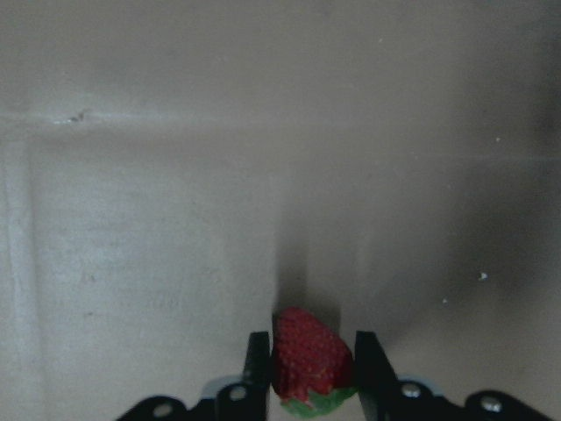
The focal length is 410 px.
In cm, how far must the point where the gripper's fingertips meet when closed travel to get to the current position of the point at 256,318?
2.7

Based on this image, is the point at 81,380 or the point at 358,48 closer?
the point at 358,48

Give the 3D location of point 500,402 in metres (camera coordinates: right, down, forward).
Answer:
(0.055, 0.048, 0.103)

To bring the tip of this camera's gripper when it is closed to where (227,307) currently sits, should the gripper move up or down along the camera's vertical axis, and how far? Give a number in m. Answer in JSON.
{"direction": "up", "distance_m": 0.019}

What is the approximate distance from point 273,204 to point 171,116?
0.05 meters

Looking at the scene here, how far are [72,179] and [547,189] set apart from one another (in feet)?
0.58

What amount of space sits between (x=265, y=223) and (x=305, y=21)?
73 millimetres

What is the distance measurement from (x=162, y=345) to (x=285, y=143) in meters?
0.09

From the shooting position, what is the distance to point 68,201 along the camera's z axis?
0.15m

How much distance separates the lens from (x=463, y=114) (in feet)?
0.48

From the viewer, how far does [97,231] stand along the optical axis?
0.510 ft

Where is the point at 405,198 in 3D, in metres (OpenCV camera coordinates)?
(0.046, -0.004, 0.153)

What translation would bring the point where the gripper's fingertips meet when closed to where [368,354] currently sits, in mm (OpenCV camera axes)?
(17, -9, -22)

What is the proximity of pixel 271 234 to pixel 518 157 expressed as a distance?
3.77 inches

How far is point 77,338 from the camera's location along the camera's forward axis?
0.16 metres

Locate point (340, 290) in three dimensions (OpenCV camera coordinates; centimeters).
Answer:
(2.3, 3.1, 16.0)

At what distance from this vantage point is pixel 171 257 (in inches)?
6.19

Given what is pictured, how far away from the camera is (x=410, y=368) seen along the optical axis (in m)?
0.17

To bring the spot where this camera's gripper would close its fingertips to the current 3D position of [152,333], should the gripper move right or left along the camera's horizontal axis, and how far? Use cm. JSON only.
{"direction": "left", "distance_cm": 6.4}

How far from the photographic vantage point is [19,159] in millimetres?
150

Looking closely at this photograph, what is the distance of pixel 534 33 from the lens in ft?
0.47

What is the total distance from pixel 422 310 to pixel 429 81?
0.285 ft

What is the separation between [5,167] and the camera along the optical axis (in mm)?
151
